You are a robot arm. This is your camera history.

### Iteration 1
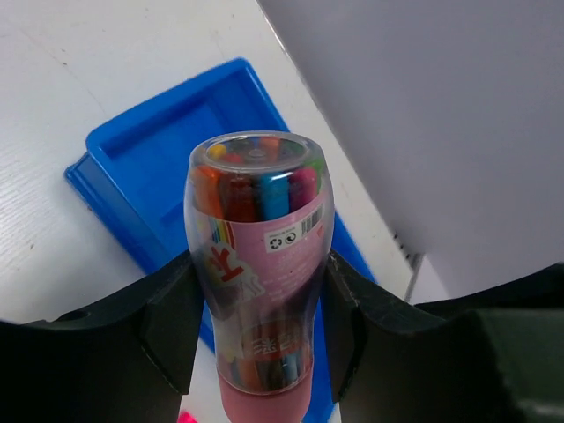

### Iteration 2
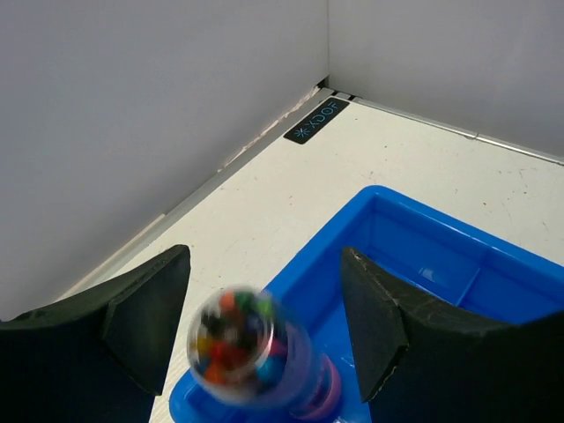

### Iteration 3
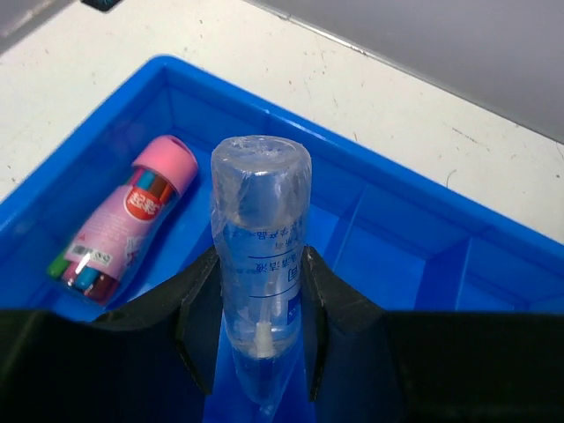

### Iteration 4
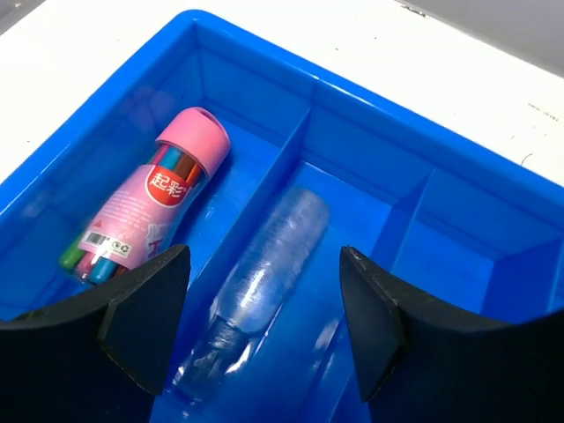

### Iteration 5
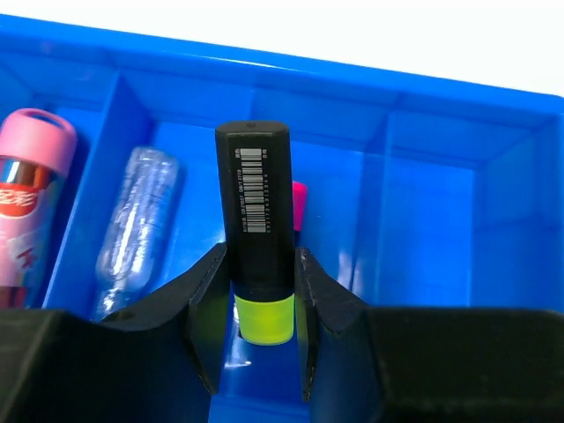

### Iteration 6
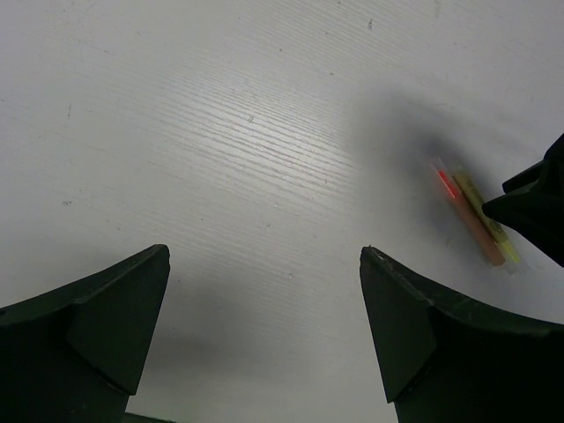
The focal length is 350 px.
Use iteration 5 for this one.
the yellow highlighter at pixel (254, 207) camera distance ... 126 millimeters
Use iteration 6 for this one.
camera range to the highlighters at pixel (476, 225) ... 297 millimeters
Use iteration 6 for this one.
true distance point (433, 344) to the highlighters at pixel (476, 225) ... 257 millimeters
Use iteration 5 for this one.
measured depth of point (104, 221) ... 209 millimeters
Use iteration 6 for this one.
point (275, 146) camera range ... 267 millimeters
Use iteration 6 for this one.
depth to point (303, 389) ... 280 millimeters
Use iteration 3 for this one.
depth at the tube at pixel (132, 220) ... 224 millimeters
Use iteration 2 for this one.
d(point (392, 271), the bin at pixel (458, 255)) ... 69 millimeters
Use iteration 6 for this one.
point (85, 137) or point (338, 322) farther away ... point (338, 322)
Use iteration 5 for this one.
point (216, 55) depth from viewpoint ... 181 millimeters
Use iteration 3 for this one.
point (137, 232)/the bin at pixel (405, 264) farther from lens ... the bin at pixel (405, 264)
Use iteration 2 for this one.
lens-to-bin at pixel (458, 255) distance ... 227 millimeters
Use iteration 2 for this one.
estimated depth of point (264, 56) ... 417 millimeters
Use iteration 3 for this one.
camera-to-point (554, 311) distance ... 249 millimeters
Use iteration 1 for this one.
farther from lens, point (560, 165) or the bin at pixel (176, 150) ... point (560, 165)
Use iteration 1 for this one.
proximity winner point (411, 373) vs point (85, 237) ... point (411, 373)
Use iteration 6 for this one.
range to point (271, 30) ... 262 millimeters
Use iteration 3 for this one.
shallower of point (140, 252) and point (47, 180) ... point (47, 180)
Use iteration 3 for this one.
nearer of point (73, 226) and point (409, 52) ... point (73, 226)
